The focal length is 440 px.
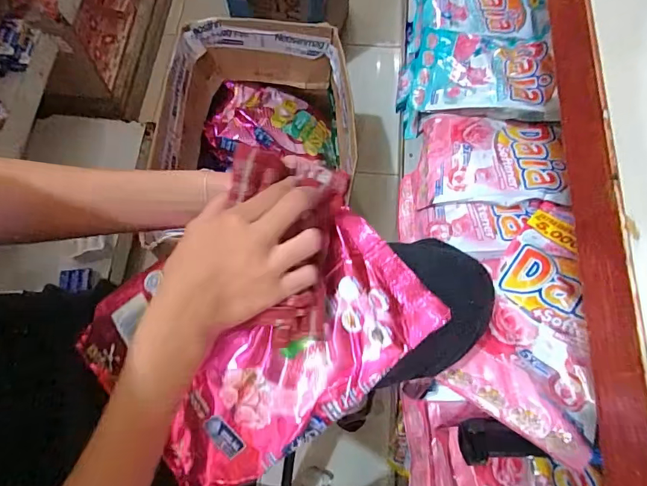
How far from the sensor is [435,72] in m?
0.636

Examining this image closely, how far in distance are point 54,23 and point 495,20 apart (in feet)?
2.768

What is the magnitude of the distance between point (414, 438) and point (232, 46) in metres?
0.770

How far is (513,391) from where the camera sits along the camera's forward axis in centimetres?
41.1

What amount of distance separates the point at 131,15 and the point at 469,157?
1.055 m

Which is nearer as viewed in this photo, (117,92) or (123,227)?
(123,227)

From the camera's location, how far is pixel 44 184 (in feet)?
1.115

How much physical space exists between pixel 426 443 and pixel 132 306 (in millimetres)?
334

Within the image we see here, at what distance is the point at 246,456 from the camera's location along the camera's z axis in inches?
13.67

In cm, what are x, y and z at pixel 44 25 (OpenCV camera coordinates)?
(-56.1, -43.8, 87.8)

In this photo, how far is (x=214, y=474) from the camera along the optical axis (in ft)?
1.118

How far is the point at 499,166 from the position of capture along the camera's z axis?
551 mm

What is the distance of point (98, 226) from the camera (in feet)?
1.198

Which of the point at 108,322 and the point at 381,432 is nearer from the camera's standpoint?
the point at 108,322

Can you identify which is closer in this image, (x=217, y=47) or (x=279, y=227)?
(x=279, y=227)

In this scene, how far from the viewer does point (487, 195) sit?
0.527 metres

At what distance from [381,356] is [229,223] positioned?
153mm

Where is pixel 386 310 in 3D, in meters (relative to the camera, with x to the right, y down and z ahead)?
(0.049, 0.053, 0.344)

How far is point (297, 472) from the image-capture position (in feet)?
2.883

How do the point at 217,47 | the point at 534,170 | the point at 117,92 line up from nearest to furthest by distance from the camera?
the point at 534,170, the point at 217,47, the point at 117,92

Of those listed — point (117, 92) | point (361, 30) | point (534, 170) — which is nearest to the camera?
point (534, 170)

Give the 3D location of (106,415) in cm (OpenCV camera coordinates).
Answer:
(-14.1, 11.2, 28.5)

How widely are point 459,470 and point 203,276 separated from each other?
326 millimetres
